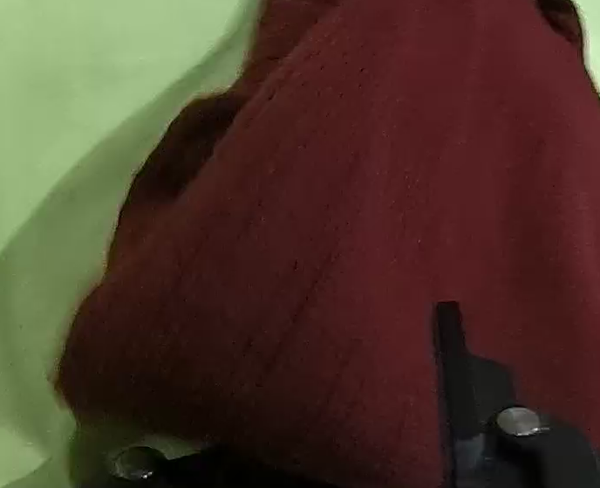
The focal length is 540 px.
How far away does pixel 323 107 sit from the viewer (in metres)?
0.10

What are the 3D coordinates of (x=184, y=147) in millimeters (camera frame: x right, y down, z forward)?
(-25, -20, 111)

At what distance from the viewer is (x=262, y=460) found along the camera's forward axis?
81 mm

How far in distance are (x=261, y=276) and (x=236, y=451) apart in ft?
0.10

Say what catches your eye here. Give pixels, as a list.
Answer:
- sweater [389, 202]

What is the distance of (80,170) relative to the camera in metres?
0.10

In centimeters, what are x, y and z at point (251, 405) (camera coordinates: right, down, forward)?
(-0.8, 2.4, 7.8)

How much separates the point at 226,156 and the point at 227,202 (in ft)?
0.03

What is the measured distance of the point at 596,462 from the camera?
2.63 inches

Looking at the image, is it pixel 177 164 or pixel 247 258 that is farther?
pixel 177 164

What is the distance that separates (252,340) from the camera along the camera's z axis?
0.259 feet

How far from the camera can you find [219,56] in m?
0.13

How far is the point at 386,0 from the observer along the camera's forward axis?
5.20 inches

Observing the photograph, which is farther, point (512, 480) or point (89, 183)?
point (89, 183)

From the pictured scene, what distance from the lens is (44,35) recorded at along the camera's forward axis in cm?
10.2

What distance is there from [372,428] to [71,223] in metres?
0.07

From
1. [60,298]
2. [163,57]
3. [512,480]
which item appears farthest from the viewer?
[163,57]
